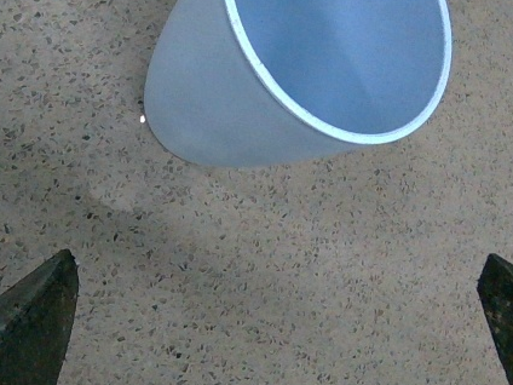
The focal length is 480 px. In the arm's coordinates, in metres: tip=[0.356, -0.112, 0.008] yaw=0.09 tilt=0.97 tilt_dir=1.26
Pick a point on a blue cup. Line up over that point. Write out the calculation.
Blue cup: at (315, 29)
Spot straight below the gripper: (117, 306)
Error right in the image ≈ 0.045 m
Error up in the image ≈ 0.100 m
Image right, in the arm's axes = (cos(yaw), sin(yaw)) = (cos(0.09), sin(0.09)) = (0.996, 0.090)
Image up, in the arm's axes = (-sin(yaw), cos(yaw)) = (-0.090, 0.996)
Move = error right × image right + error up × image up = 0.045 × (0.996, 0.090) + 0.100 × (-0.090, 0.996) = (0.036, 0.104) m
New position = tip + move = (0.356, -0.112) + (0.036, 0.104) = (0.392, -0.008) m
Distance to move = √(0.036² + 0.104²) = 0.110 m
Already lined up (within 0.02 m)? 0.110 ≥ 0.02, so no
